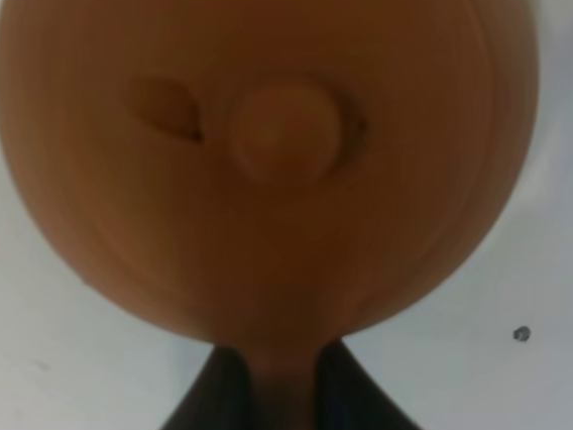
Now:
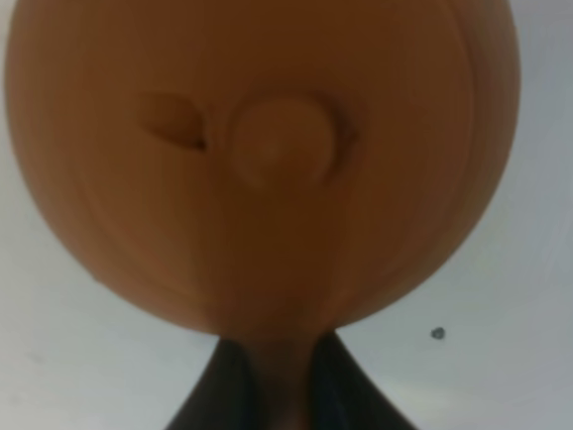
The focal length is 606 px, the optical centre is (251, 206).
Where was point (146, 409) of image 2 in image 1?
hidden
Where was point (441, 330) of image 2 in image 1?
[526, 330]
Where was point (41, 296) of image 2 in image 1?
[47, 289]
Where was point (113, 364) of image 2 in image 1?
[132, 372]
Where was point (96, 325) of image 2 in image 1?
[111, 324]
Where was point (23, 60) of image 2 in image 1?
[15, 4]
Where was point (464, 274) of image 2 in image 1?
[552, 256]
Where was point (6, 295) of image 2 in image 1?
[7, 289]
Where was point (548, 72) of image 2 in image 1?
out of view
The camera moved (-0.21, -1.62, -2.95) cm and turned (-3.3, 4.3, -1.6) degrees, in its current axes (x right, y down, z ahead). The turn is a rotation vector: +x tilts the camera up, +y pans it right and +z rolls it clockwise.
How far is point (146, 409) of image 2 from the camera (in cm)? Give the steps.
In image 1: hidden, so can't triangulate
Depth ≈ 20.5 cm
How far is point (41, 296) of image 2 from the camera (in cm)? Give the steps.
In image 1: (47, 289)
Lens distortion: small
Without the rotation = (47, 289) rotated by (3.3, -4.3, 1.6) degrees = (-5, 249)
Shift in y = 249 - 296 = -47 px
Pixels from centre = 249 - 206 = 43 px
Depth = (focal length · move down - pixels from centre · move ahead) / shift = (606 · (-1.62) - 43 · (-2.95)) / (-47) = (-981.72 - (-126.85)) / (-47) = -854.87 / (-47) = 18.2 cm
